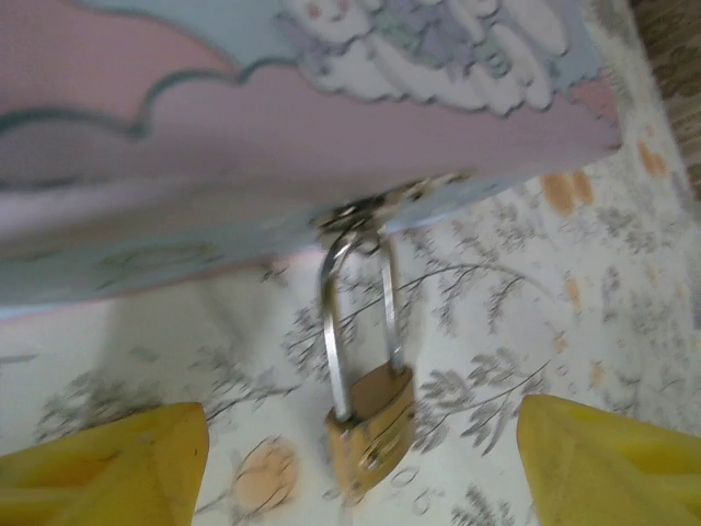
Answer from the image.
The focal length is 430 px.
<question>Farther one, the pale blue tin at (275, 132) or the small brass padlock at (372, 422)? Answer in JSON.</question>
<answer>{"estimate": "small brass padlock"}</answer>
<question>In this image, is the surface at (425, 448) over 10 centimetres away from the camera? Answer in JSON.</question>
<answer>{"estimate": true}</answer>
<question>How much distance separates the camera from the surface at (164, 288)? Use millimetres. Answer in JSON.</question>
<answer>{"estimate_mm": 106}</answer>
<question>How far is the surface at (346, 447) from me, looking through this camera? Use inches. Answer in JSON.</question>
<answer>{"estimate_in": 4.2}</answer>
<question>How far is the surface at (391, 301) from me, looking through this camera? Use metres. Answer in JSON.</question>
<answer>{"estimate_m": 0.111}</answer>
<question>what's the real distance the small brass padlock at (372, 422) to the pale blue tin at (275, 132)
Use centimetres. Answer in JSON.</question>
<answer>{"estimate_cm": 8.3}</answer>
